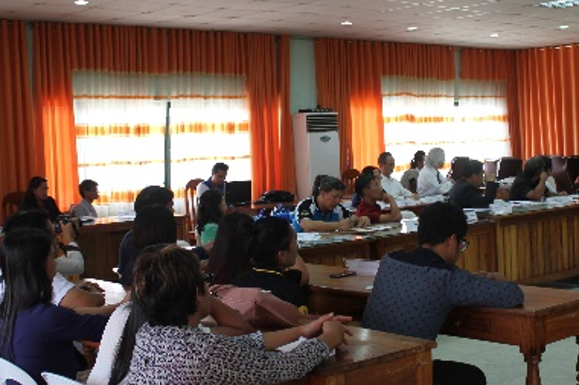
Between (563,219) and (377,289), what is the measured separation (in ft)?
15.9

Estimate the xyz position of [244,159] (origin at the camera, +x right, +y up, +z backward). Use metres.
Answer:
(-0.59, 0.44, -12.41)

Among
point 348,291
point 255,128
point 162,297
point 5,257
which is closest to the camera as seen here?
point 162,297

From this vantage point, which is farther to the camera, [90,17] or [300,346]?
[90,17]

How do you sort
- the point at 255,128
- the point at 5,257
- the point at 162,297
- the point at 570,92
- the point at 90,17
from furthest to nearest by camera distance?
1. the point at 570,92
2. the point at 255,128
3. the point at 90,17
4. the point at 5,257
5. the point at 162,297

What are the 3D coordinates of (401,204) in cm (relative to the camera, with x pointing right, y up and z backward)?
(125, -14, -1036)

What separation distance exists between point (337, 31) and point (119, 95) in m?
3.07

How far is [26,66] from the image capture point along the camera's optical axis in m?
10.5

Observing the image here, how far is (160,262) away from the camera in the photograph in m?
2.66

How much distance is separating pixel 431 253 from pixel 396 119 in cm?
1053

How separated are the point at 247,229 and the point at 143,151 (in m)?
7.71

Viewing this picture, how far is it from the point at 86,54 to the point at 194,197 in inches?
81.9

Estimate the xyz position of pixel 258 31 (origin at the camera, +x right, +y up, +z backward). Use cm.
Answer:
(-40, 209, -1210)

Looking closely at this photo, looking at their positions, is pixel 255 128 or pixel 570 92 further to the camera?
pixel 570 92

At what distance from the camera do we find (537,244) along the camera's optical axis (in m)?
7.91

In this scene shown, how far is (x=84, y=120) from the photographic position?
10955 mm

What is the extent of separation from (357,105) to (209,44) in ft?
8.69

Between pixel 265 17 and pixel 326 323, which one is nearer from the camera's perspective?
pixel 326 323

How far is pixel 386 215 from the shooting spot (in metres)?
7.49

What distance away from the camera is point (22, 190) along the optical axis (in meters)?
10.4

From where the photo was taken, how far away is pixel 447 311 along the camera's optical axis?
358 cm

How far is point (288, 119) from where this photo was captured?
1279 cm

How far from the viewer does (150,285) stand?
264 centimetres
